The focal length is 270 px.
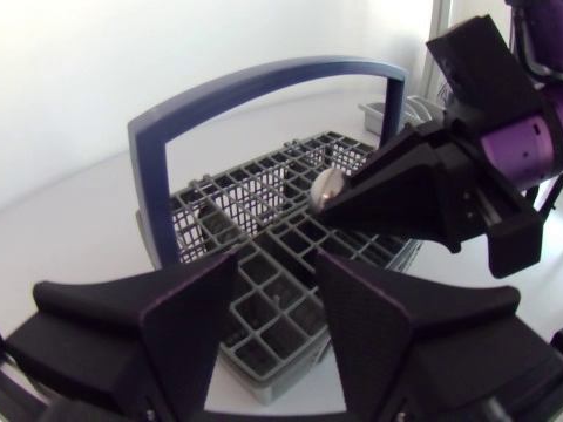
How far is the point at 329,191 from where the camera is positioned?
16.4 centimetres

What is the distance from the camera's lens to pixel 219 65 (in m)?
0.527

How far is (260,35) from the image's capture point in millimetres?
546

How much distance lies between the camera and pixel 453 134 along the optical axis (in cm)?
11.7

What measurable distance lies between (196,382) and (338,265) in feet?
0.199

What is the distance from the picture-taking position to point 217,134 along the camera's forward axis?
53.5 centimetres

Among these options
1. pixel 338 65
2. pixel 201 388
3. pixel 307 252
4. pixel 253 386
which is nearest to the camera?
pixel 201 388

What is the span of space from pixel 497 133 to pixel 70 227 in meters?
0.480

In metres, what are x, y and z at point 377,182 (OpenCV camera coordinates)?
(0.050, -0.014, 0.132)

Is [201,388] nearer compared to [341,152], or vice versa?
[201,388]

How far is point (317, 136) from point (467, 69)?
0.605 ft

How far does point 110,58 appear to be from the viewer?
363 mm

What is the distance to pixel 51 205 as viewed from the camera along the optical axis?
344 mm

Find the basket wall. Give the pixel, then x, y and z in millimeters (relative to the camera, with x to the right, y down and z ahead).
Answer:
(264,342), at (-7, 60, 109)

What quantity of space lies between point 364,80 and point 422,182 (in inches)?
37.77

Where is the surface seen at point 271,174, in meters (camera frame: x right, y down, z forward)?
(-0.008, -0.030, 0.213)

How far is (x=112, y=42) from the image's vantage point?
1.139ft

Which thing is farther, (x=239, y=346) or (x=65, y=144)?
(x=65, y=144)
